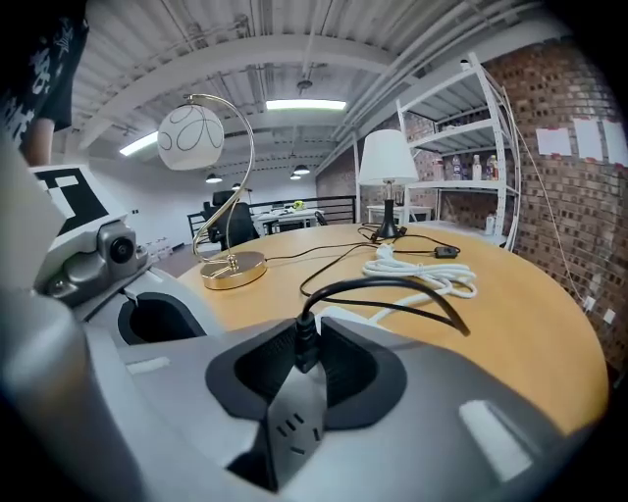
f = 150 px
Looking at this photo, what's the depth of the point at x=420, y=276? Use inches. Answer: 8.3 in
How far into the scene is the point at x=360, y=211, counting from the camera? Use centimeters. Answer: 327.6 cm
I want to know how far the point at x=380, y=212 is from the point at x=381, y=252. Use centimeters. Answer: 180.4 cm
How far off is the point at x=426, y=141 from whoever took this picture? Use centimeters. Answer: 90.1 cm
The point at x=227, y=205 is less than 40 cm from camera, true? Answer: yes
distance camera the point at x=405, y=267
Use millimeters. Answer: 229 mm
